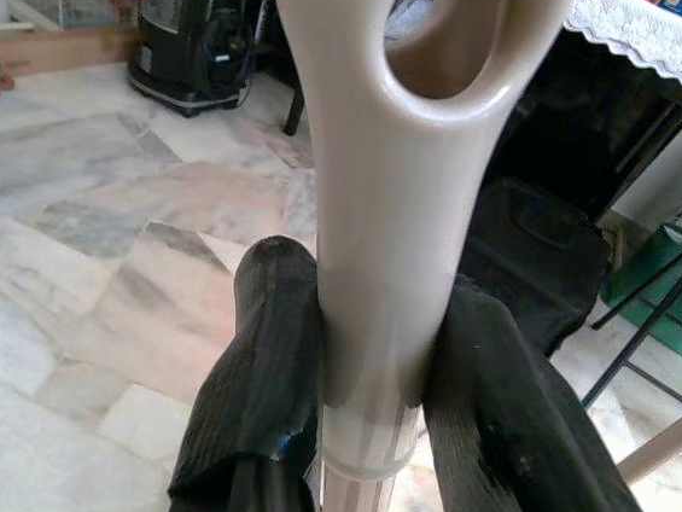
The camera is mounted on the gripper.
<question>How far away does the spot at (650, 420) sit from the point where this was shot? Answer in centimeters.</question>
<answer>130.2 centimeters</answer>
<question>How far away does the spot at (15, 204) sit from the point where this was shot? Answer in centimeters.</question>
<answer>106.9 centimeters</answer>
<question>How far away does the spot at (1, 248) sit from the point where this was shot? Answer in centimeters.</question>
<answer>97.5 centimeters</answer>
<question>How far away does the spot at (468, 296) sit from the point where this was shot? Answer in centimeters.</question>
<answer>8.4 centimeters</answer>
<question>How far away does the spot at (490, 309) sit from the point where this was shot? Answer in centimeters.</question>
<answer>8.0 centimeters</answer>
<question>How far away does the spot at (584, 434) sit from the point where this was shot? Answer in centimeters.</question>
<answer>6.4 centimeters</answer>
